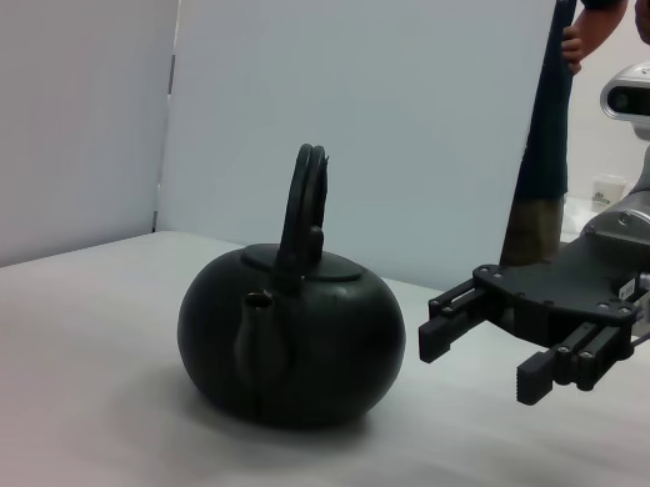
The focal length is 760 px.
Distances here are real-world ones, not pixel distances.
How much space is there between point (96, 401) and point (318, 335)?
0.13 metres

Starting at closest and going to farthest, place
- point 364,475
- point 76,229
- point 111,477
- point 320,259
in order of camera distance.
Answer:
point 111,477, point 364,475, point 320,259, point 76,229

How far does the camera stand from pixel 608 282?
1.289 feet

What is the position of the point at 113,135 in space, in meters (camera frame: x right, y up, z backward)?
(-0.218, 0.111, -0.781)

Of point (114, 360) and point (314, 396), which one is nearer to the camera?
point (314, 396)

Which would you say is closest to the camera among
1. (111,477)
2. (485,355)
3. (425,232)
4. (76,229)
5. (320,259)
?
(111,477)

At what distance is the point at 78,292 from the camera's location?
0.62 m

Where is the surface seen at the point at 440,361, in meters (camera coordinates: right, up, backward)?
(0.088, -0.090, -0.581)

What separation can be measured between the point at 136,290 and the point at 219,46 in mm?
335

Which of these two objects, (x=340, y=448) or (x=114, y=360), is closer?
(x=340, y=448)

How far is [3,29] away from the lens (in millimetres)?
602

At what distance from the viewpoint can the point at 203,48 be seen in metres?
0.86

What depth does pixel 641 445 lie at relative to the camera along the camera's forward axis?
1.577 feet

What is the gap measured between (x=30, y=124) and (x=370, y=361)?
1.334ft

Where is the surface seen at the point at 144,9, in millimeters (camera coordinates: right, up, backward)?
(-187, 243, -788)

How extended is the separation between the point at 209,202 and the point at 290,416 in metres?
0.51

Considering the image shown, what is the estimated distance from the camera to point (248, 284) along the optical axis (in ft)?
1.34

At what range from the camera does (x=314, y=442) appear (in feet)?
1.36

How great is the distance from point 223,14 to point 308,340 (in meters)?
0.55

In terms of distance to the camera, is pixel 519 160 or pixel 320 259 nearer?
pixel 320 259

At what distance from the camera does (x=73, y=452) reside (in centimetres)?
36.6

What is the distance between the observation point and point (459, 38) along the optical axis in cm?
78.5

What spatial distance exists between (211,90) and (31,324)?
16.22 inches
